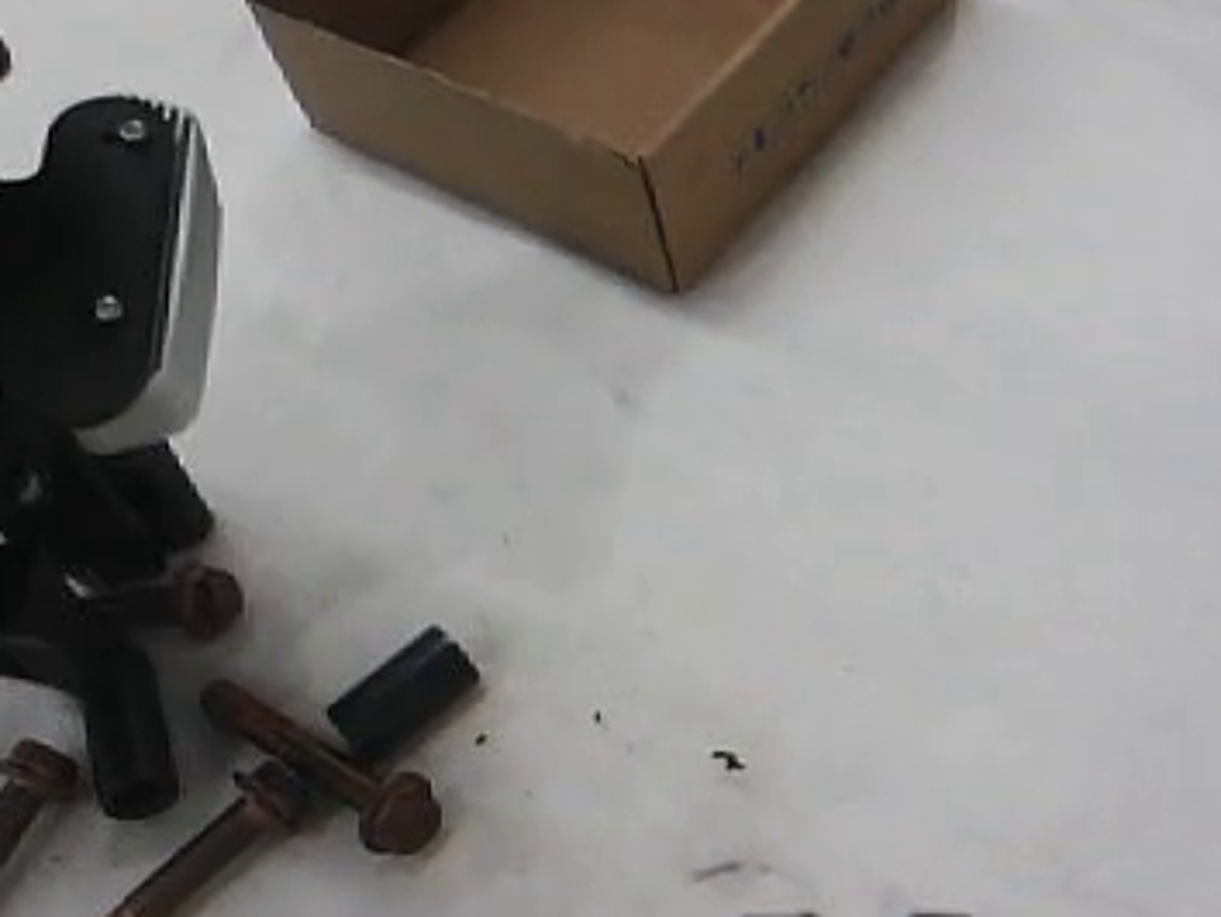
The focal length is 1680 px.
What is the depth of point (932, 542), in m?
0.436
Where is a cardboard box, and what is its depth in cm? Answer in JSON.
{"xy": [805, 94], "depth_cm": 49.4}
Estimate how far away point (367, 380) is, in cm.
48.5
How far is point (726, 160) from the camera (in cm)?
47.5
